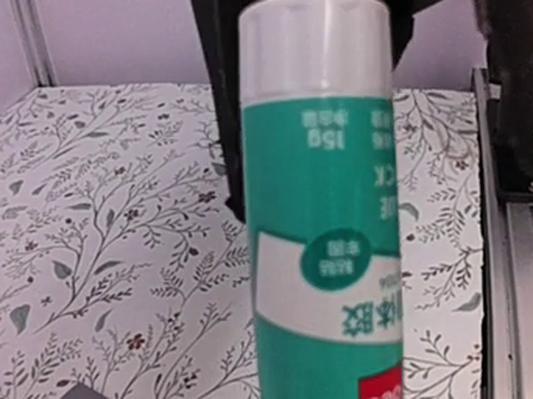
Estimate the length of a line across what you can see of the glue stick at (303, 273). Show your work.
Actual size ≈ 2.1 cm
Edges: (251, 276), (399, 269)
Apparent size = √((399 − 251)² + (276 − 269)²) = 148 px
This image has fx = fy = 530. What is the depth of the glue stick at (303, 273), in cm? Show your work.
Depth = focal length × actual size ÷ apparent size = 530 × 2.1 ÷ 148 = 7.5 cm
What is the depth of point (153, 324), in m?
0.366
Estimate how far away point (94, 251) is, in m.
0.439
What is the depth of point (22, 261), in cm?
42.9
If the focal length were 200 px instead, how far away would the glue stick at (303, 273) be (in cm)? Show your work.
Depth = focal length × actual size ÷ apparent size = 200 × 2.1 ÷ 148 = 2.8 cm
